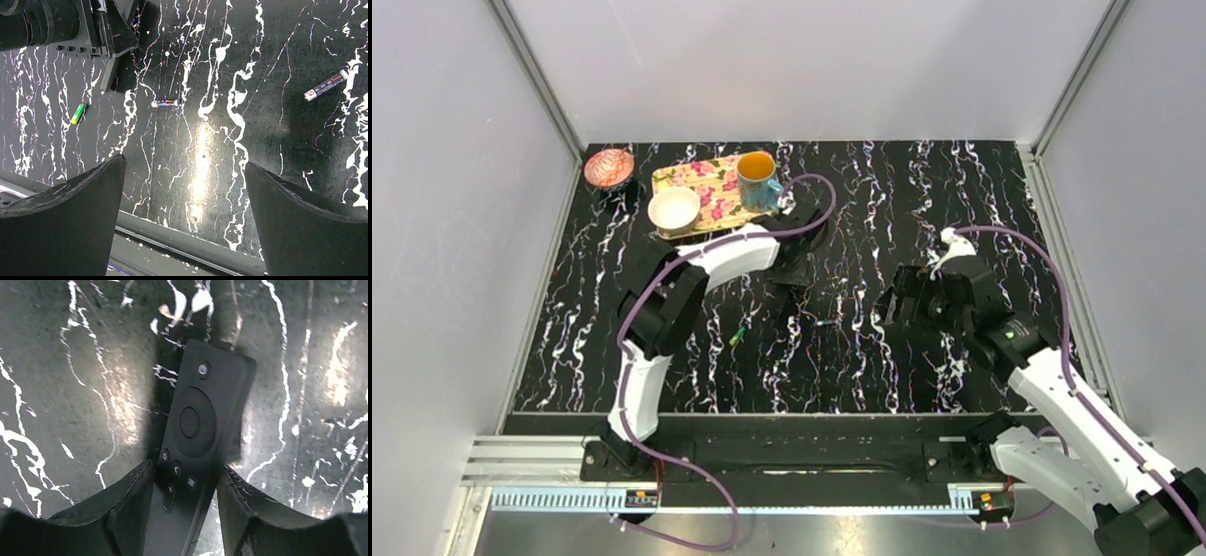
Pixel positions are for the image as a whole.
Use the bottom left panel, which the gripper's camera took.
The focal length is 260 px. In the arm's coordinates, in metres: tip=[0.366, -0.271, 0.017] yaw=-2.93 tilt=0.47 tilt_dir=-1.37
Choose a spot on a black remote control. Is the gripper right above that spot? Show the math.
Black remote control: at (196, 417)
Going straight down, the gripper lands at: (184, 467)
Gap right in the picture ≈ 0.006 m
Gap up in the picture ≈ 0.036 m
Picture right, in the arm's axes = (cos(yaw), sin(yaw)) = (cos(-2.93), sin(-2.93)) = (-0.978, -0.210)
Picture up, in the arm's axes = (-sin(yaw), cos(yaw)) = (0.210, -0.978)
Move = gap right × picture right + gap up × picture up = 0.006 × (-0.978, -0.210) + 0.036 × (0.210, -0.978) = (0.002, -0.036) m
Target = tip + move = (0.366, -0.271) + (0.002, -0.036) = (0.368, -0.307) m
Length of the move = √(0.002² + (-0.036)²) = 0.036 m
Lined up (within 0.02 m)? 0.036 ≥ 0.02, so no
